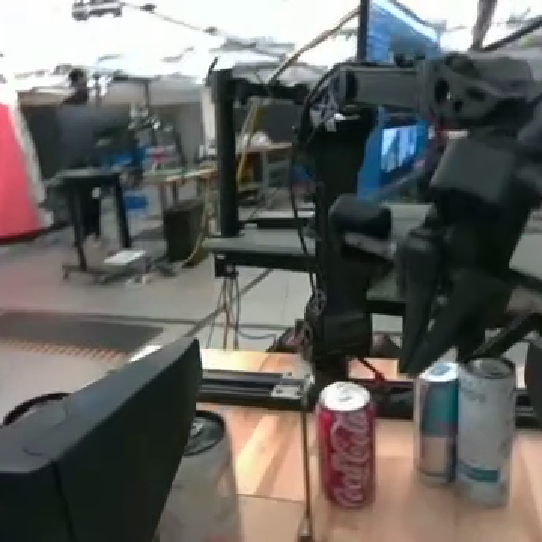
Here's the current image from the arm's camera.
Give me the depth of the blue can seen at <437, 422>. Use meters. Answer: 0.535
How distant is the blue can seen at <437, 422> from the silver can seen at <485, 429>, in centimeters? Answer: 5.7
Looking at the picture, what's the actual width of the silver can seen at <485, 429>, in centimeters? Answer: 5.5
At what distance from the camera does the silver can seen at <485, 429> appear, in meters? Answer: 0.493
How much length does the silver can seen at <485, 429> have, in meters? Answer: 0.159
